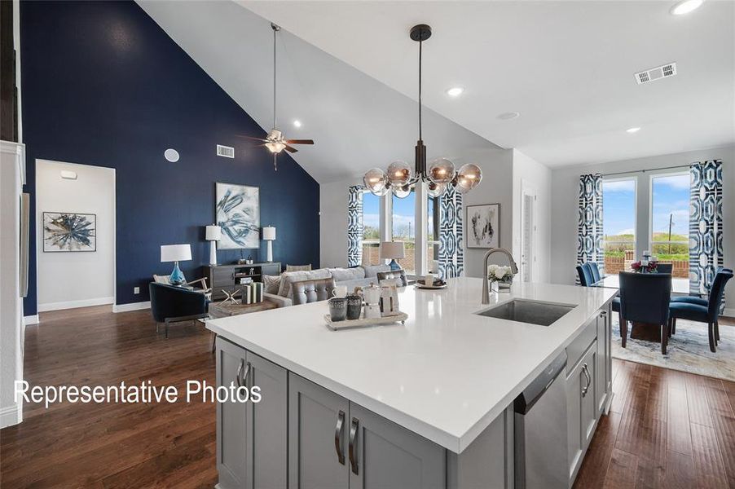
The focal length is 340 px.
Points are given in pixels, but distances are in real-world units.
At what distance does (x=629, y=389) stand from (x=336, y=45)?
368 cm

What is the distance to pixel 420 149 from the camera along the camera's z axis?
8.02 feet

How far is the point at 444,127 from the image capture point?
5453mm

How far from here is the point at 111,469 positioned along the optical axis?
1.92m

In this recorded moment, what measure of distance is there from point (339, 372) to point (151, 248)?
6319 mm

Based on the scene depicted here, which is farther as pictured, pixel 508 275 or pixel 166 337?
pixel 166 337

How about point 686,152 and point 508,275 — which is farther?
point 686,152

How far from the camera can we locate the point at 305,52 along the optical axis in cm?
518

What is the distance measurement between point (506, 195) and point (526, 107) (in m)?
2.01

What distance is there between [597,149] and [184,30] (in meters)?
7.20

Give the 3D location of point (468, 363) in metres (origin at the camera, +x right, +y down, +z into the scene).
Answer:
(0.34, 0.40, 1.14)

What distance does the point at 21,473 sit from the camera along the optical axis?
189 cm

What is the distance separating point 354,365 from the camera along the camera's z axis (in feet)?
3.67

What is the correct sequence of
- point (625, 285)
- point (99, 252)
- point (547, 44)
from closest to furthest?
point (547, 44) < point (625, 285) < point (99, 252)

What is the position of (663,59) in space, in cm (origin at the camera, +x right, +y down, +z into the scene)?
(228, -142, 259)

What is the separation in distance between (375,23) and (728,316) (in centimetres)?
681

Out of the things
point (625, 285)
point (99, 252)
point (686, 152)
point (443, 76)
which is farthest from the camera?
point (99, 252)

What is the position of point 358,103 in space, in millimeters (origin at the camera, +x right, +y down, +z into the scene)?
(-144, -2371, 5648)

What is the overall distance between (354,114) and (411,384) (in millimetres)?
5656

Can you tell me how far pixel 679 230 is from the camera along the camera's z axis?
18.4 feet

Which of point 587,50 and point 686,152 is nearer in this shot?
point 587,50

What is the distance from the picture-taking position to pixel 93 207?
6438mm

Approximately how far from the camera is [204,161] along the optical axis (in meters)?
6.73
